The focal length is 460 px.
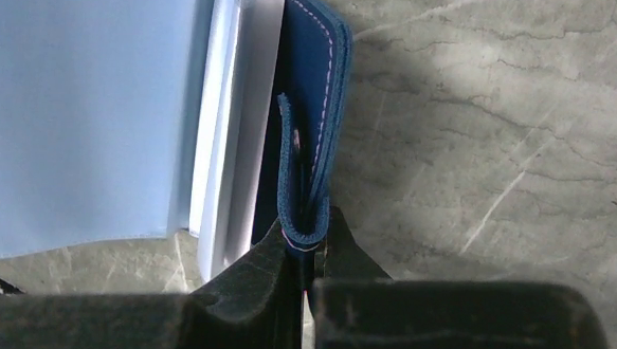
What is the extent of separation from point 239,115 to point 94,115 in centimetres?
3.9

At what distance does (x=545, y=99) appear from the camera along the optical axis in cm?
11.2

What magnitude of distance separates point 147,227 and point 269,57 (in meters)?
0.070

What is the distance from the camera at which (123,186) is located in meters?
0.142

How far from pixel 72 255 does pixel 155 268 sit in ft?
0.177

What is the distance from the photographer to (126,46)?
0.122m

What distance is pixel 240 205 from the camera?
0.143 metres

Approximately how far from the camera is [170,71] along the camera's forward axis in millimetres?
129

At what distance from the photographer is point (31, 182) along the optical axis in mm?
131

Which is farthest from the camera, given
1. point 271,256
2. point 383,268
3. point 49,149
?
point 383,268

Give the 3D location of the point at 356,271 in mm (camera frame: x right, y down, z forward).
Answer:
(10, 19, 92)

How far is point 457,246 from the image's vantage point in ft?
0.448

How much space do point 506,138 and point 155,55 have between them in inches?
3.82

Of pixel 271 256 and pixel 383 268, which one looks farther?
pixel 383 268

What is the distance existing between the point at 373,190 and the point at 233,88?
53mm

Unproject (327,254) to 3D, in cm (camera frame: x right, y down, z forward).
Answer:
(0.4, 1.7, 10.2)

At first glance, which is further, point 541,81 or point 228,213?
point 228,213

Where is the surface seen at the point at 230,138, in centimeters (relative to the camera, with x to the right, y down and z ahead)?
(-2.2, -1.0, 13.2)

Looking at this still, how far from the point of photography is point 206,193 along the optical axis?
14.3 centimetres

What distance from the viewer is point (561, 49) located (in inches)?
4.18

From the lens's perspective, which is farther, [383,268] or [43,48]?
[383,268]

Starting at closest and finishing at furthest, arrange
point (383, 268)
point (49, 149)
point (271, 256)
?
point (271, 256)
point (49, 149)
point (383, 268)
